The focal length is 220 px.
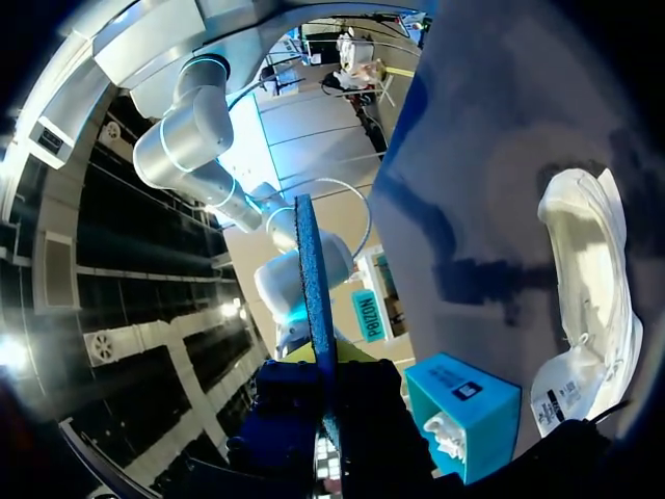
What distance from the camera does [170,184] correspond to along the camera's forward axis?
1.040 ft

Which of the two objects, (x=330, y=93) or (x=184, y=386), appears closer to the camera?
(x=330, y=93)

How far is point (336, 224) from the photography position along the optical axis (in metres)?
2.147

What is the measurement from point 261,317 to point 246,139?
5.659 feet

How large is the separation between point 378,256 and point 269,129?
1.926 metres

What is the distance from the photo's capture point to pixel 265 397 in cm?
6.9

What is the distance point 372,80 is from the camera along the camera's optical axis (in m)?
1.589

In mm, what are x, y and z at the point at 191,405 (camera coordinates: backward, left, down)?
(-3301, 3112, 3389)

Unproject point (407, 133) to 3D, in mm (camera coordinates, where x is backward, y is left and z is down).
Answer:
(-446, -185, -290)

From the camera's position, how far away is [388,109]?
175.1 centimetres

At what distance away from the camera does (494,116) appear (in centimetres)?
19.7

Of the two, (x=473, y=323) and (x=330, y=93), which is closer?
(x=473, y=323)

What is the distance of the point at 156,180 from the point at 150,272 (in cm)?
458.3

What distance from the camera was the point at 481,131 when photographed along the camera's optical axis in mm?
235

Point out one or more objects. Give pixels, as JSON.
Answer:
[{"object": "insole", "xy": [312, 281]}]

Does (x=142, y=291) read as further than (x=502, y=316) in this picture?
Yes

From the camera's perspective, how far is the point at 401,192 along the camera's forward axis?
0.605m

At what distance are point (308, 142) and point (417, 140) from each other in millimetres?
2120
